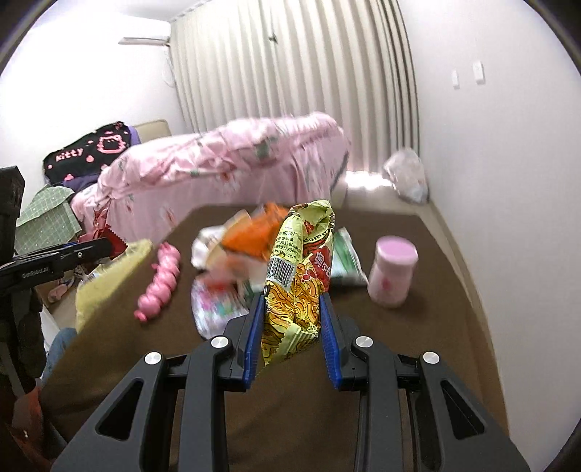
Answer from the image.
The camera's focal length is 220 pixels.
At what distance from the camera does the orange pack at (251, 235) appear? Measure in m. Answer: 0.259 m, roughly.
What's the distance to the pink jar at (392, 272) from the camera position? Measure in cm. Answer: That's 22.9 cm.
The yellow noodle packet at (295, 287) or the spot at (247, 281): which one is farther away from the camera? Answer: The spot at (247, 281) is farther.
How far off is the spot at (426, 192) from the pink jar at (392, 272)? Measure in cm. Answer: 169.9 cm or so.
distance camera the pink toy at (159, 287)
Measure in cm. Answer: Looks like 25.9 cm.
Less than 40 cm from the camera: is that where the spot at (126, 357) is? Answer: yes
